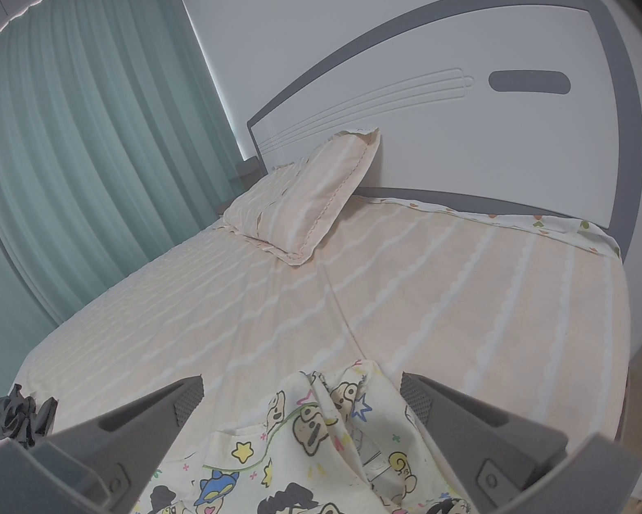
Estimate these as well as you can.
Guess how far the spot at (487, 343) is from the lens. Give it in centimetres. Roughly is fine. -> I'd estimate 19 centimetres.
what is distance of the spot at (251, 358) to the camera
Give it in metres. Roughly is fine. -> 0.25 metres, roughly.
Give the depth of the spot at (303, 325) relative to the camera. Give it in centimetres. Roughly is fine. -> The camera is 29 centimetres from the spot at (303, 325).
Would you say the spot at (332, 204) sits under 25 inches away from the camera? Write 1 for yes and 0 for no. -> 1
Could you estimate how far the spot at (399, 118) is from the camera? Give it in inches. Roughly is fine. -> 18 inches.
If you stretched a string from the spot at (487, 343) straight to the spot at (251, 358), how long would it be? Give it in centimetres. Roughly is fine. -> Somewhere around 29 centimetres.
